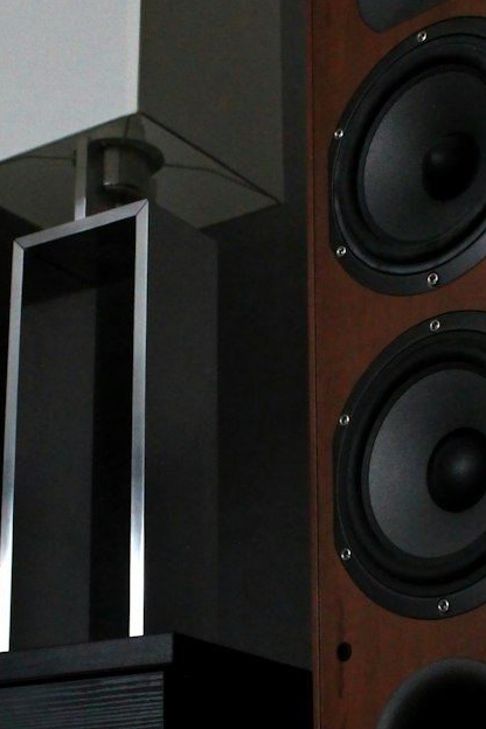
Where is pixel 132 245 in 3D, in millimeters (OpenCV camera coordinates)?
(-81, -87, 1127)

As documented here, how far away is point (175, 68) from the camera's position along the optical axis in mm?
1186

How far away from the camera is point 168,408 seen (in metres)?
1.06

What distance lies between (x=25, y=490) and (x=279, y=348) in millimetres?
415

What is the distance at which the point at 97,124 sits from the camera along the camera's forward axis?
1153 millimetres

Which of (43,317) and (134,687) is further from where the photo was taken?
(43,317)

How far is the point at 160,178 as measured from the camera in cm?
130

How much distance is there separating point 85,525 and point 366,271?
40 centimetres

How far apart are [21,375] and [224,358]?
385 millimetres

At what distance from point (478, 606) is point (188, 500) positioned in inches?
16.3

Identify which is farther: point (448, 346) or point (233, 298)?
point (233, 298)

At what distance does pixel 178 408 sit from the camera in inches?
42.3

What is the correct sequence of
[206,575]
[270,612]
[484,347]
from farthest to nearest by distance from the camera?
[270,612] → [206,575] → [484,347]

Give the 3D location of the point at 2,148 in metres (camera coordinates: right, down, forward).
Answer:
(-0.19, -0.17, 1.21)

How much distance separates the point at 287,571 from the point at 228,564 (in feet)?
0.22

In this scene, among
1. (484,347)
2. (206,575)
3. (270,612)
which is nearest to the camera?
(484,347)

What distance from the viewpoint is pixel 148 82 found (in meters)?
1.15

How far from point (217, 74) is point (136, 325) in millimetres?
272

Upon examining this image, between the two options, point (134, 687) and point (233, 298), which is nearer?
point (134, 687)

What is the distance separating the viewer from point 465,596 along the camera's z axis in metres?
0.69

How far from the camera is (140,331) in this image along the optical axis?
106 cm

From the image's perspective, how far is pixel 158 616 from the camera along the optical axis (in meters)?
1.02

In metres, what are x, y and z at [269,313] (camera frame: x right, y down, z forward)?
(0.03, -0.05, 1.45)
